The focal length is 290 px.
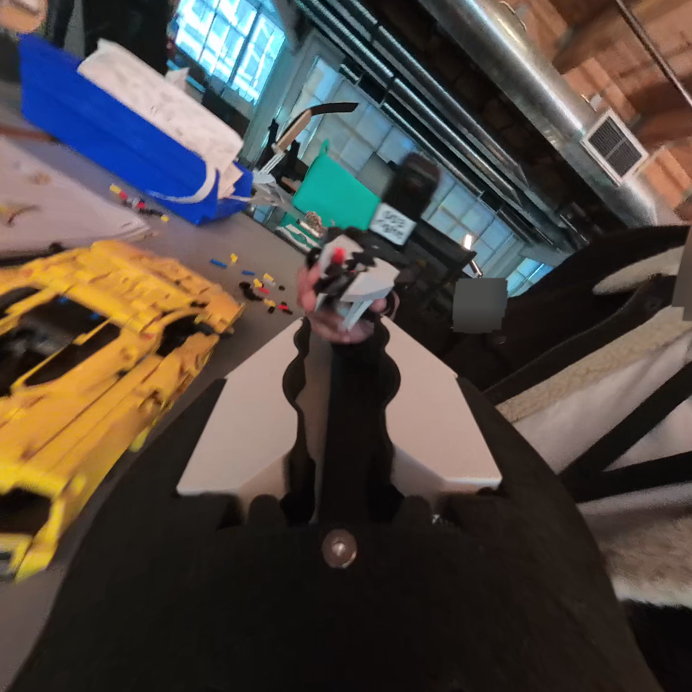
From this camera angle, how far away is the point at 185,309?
20.6 centimetres

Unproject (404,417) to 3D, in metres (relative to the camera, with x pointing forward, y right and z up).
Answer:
(0.080, 0.016, -0.020)

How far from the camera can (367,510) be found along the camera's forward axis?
0.225 meters

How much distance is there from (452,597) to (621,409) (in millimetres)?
280

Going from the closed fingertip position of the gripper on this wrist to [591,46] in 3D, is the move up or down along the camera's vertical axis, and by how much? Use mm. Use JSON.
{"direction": "up", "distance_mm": 2664}

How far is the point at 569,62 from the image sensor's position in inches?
111.60

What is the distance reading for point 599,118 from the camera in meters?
2.804

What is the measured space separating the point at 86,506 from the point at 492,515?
0.190 meters

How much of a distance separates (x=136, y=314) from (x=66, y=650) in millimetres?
167

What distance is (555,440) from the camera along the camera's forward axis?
0.839 ft

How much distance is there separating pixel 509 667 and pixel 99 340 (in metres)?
0.195

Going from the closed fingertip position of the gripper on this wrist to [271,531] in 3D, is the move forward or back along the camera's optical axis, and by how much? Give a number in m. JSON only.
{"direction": "back", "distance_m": 0.101}

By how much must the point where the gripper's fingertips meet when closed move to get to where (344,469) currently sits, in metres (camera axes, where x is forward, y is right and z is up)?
(0.096, -0.001, -0.120)

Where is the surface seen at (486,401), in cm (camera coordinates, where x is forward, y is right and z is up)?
(8.5, 4.1, -1.6)

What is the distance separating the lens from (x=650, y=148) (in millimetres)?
3099

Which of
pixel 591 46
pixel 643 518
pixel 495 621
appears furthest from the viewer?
pixel 591 46

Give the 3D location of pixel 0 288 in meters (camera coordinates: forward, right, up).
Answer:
(0.143, -0.170, 0.028)

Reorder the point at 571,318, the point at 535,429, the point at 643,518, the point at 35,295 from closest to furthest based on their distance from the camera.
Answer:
1. the point at 35,295
2. the point at 643,518
3. the point at 535,429
4. the point at 571,318

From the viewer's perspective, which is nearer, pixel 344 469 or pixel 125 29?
pixel 344 469

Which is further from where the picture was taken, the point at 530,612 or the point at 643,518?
the point at 643,518

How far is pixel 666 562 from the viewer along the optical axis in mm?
154

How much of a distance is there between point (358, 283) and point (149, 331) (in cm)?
13.4

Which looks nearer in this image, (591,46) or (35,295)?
(35,295)

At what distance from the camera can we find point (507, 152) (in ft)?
14.385

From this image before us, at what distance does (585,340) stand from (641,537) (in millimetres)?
157

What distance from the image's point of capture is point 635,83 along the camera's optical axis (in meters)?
2.887

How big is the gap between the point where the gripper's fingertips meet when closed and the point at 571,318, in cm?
27.7
